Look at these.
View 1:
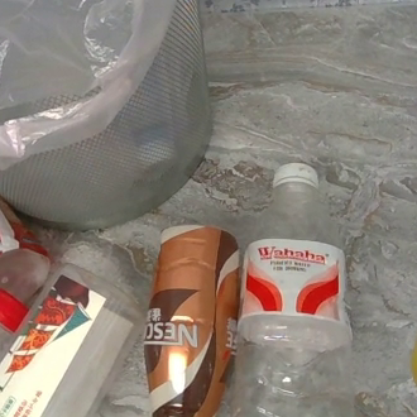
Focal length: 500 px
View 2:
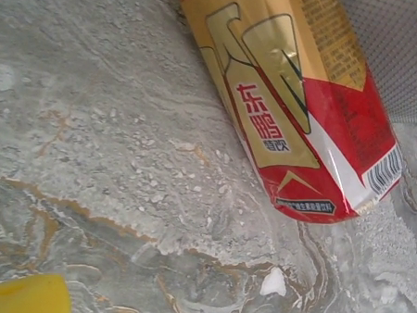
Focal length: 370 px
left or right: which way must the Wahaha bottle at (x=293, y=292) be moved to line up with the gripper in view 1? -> left
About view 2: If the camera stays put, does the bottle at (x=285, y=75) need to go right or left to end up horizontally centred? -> left
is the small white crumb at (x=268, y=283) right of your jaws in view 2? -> yes
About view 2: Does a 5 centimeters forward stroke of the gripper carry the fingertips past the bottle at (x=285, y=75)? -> no
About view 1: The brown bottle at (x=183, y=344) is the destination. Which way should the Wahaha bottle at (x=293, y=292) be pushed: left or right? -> left
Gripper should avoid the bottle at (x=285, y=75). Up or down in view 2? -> down
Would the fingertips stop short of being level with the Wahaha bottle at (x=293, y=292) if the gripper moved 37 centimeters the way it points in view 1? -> no
